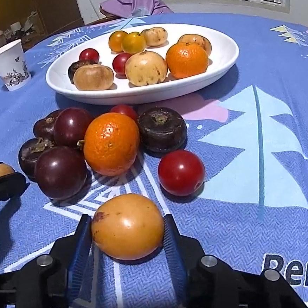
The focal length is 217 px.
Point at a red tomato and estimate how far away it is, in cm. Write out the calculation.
Pixel: (181, 172)
Endpoints: (159, 180), (204, 165)
Apparent size = √((204 - 159)² + (180 - 165)²) = 47 px
Actual size ≈ 3.0 cm
Depth = focal length × actual size / apparent size = 217 × 3.0 / 47 = 13.9 cm
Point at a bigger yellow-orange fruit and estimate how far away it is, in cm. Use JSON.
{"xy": [127, 227], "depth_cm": 10.4}
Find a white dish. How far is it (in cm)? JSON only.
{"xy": [197, 86], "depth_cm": 18.7}
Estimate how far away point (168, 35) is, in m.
0.311
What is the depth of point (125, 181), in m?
0.162
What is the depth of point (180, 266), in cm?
7.7
